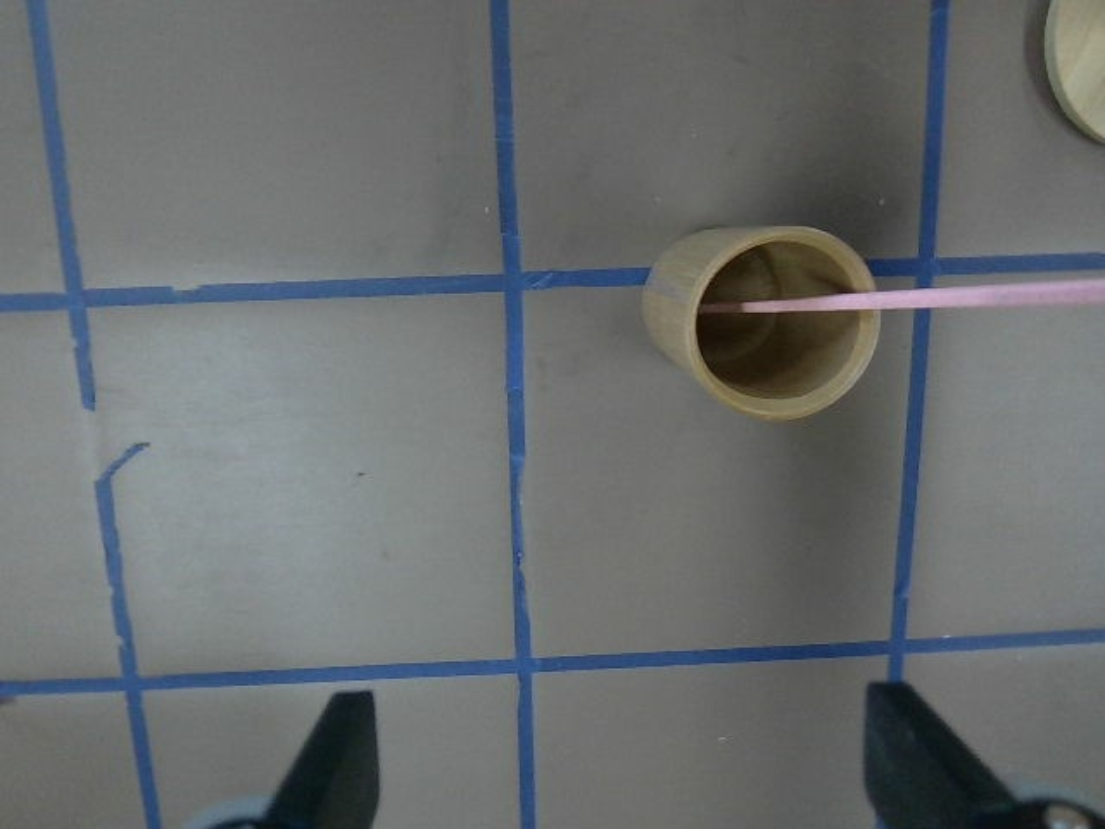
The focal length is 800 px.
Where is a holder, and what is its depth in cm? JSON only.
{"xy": [760, 372], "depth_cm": 41.8}
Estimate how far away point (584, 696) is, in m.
0.51
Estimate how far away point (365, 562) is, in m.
0.49
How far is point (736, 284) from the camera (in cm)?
45.1
